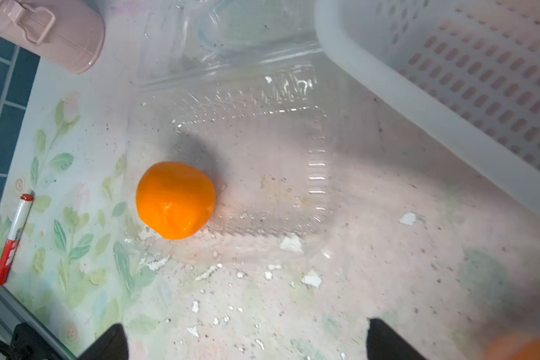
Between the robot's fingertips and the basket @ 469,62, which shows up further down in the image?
the robot's fingertips

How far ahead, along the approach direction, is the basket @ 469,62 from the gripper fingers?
approx. 16.8 cm

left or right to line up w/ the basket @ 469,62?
right

